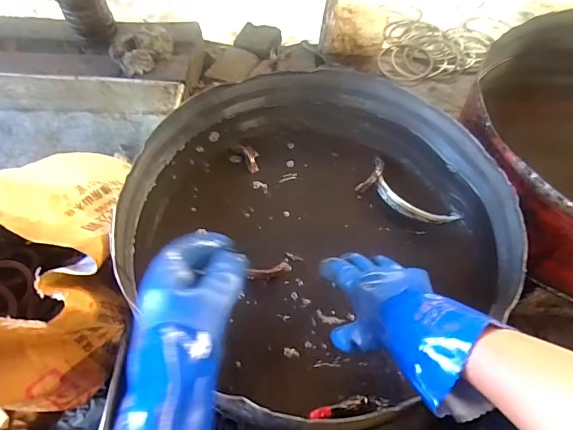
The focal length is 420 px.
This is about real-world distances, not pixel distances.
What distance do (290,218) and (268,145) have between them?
0.158m

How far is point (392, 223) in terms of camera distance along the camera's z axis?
0.667 m

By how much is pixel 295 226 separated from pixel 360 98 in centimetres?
28.3

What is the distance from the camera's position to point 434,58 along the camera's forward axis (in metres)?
1.307

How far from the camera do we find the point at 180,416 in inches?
11.77

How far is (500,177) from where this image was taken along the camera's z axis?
62.9 cm

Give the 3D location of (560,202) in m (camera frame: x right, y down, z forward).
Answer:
(0.388, -0.018, 0.599)

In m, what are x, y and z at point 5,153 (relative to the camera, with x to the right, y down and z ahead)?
(-0.622, -0.137, 0.936)

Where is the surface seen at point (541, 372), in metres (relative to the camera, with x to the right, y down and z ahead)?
(0.189, 0.117, 0.314)

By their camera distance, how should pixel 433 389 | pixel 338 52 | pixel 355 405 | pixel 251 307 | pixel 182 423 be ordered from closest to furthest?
pixel 182 423
pixel 433 389
pixel 355 405
pixel 251 307
pixel 338 52

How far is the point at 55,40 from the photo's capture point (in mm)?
1203

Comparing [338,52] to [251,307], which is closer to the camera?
[251,307]

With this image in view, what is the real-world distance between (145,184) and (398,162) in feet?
1.601

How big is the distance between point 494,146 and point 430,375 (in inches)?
17.21

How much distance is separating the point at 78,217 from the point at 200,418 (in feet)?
1.338

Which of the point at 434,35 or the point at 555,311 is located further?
the point at 434,35

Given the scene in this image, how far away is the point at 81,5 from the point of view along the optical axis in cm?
109.0

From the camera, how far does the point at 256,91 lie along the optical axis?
2.594 feet

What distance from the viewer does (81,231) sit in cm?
58.9

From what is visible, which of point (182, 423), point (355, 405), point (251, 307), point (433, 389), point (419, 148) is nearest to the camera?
point (182, 423)

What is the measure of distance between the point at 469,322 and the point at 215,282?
223 mm

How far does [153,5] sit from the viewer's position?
4.813 ft

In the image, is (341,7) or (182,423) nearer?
(182,423)
